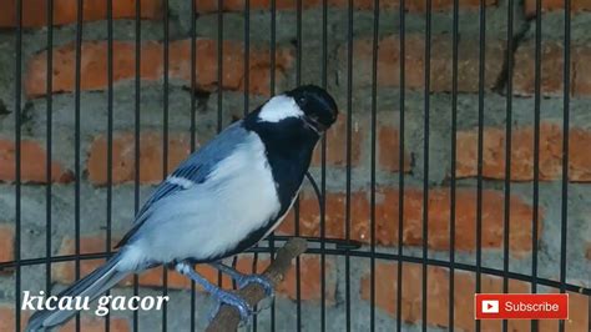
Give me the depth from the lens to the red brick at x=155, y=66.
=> 127.4 cm
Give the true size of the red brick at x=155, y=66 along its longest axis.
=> 19.5 cm
